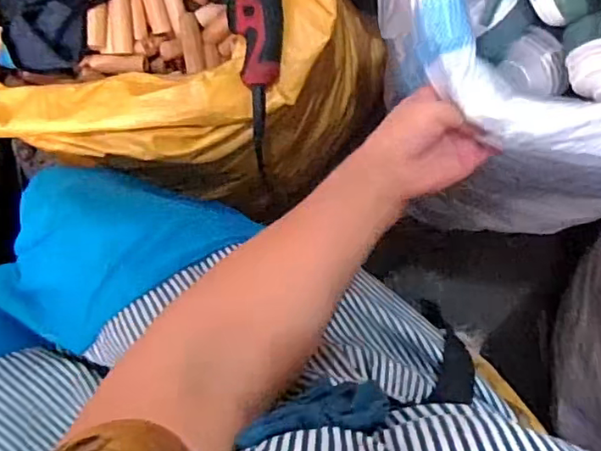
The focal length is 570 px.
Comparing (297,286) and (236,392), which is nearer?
(236,392)

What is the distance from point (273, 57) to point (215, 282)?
0.337 meters

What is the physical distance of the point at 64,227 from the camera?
1.668 feet

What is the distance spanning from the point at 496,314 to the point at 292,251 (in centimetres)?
80.5

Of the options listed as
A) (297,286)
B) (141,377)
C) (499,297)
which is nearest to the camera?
(141,377)

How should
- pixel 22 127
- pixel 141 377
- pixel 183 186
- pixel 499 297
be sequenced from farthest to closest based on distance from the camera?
pixel 499 297
pixel 183 186
pixel 22 127
pixel 141 377

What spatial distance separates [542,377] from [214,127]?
2.572 feet

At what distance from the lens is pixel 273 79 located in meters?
0.620

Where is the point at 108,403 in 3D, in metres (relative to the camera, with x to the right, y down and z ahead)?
(-0.094, 0.088, 0.313)

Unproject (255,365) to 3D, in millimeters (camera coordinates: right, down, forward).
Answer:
(-23, 78, 343)

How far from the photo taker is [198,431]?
1.011ft

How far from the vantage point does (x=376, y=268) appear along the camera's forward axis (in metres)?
1.086

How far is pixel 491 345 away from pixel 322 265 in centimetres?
79.5

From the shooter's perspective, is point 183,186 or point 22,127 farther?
point 183,186

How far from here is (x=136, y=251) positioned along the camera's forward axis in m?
0.501

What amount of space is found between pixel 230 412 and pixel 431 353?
19.1cm

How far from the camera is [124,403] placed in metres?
0.311

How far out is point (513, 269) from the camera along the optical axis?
1072mm

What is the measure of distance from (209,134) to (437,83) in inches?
11.37

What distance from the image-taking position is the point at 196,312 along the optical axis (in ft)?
1.143

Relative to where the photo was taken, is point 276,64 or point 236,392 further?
point 276,64

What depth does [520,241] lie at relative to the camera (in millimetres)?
1064

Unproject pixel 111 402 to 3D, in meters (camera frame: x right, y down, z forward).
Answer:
(-0.093, 0.087, 0.314)
